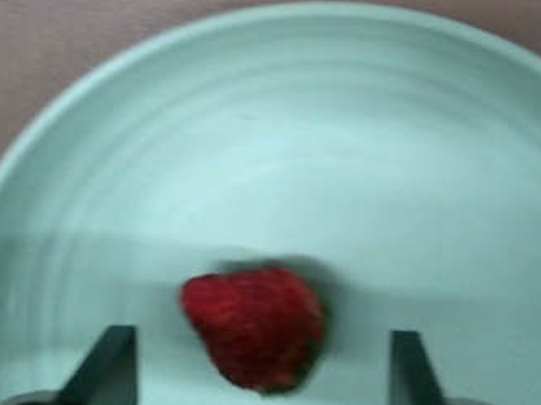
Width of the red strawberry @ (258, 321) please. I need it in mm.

33 millimeters

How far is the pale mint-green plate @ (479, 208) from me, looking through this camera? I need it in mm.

171 millimeters

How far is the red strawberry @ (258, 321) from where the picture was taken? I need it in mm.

165 millimeters

